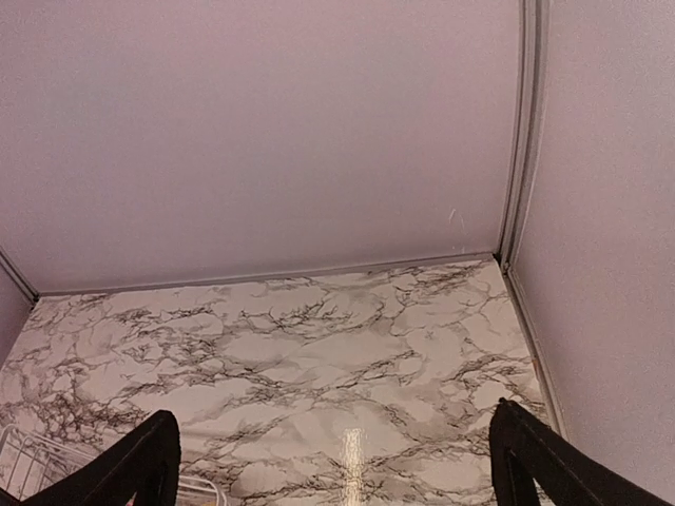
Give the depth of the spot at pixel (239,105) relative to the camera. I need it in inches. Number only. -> 19.1
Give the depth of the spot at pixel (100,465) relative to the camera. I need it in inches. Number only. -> 2.4
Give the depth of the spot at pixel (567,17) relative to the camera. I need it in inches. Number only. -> 11.9
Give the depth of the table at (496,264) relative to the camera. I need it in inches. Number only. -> 24.1
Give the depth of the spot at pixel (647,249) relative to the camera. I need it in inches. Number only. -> 9.8
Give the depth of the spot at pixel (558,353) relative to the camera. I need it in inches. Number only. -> 17.2
